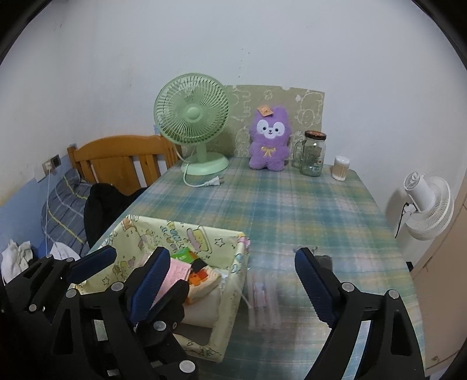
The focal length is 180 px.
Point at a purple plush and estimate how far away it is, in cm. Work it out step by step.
Location: (270, 132)
Edge pixels: (250, 136), (288, 139)
Size in pixels = √((288 - 250)² + (139 - 136)²) = 38 px
Physical size ≈ 12.5 cm
Distance from the camera = focal length × physical size / size in pixels = 180 × 12.5 / 38 = 59.2 cm
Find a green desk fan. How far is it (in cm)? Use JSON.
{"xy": [192, 106], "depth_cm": 42.2}
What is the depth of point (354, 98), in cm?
45.7
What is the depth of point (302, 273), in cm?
9.9
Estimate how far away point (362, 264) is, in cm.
26.5
